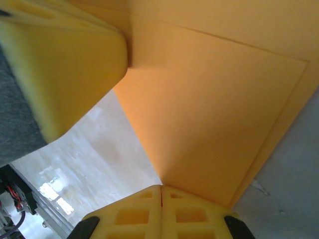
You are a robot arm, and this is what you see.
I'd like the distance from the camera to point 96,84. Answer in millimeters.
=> approx. 63 millimeters
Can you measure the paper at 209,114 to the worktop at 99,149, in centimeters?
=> approx. 7.8 centimeters
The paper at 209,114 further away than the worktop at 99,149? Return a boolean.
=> false
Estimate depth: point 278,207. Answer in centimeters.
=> approx. 6.4 centimeters
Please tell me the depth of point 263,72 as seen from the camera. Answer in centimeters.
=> approx. 5.1 centimeters
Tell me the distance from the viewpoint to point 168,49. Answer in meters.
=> approx. 0.064 meters
